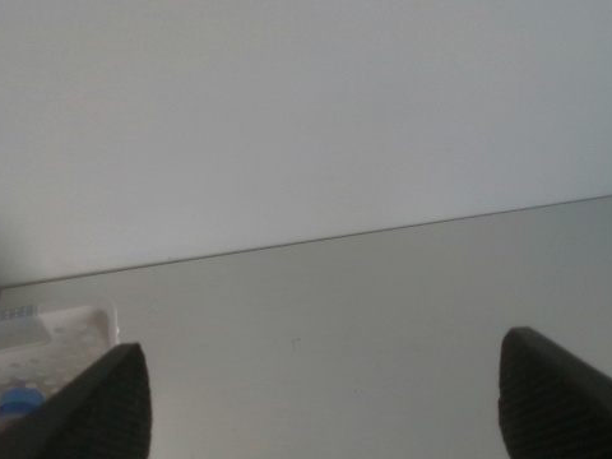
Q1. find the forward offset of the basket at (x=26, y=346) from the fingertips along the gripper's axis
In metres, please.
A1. ~0.262 m.

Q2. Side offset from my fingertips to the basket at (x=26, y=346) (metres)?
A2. Left by 0.209 m.

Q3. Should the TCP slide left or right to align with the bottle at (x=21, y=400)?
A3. Left.

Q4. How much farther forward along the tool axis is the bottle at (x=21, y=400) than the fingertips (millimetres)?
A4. ~263 mm.

